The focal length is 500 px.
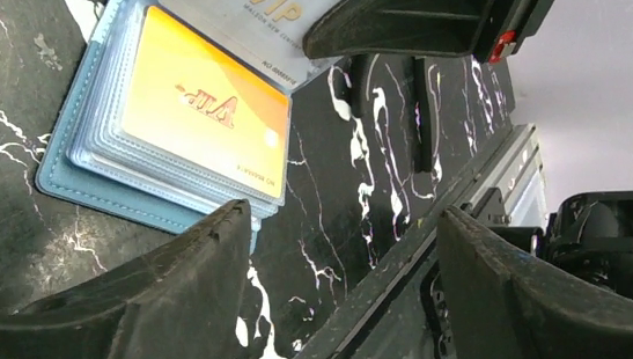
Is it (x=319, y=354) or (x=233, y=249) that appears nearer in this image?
(x=233, y=249)

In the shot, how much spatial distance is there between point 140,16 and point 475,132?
0.390 meters

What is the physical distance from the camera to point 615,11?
1.793 feet

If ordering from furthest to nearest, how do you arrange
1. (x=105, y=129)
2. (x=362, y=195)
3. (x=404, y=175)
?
(x=404, y=175) → (x=362, y=195) → (x=105, y=129)

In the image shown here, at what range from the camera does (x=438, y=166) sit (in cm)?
42.7

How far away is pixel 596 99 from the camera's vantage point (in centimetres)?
60.2

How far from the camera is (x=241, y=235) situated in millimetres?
145

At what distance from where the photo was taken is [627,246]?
1.140ft

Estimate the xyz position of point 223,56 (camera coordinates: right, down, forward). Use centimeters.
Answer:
(-4.0, -5.4, 22.1)

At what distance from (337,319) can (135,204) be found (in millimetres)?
152

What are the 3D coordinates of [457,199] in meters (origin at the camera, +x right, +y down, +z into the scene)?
(0.132, 0.019, 0.460)

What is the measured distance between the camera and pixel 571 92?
615 millimetres

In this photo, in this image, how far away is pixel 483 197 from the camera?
0.508m

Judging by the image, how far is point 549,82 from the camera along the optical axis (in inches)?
24.60

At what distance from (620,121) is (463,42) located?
478 millimetres

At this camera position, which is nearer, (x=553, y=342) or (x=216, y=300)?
(x=553, y=342)

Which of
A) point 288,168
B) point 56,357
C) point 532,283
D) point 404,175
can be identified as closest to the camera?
point 56,357

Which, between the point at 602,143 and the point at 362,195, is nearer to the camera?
the point at 362,195

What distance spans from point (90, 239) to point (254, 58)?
0.102 meters

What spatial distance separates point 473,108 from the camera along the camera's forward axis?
1.663ft

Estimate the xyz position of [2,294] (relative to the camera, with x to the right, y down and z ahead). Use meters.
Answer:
(-0.098, 0.036, 0.165)

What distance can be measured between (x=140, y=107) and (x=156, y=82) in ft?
0.044

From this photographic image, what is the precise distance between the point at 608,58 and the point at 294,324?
524 millimetres
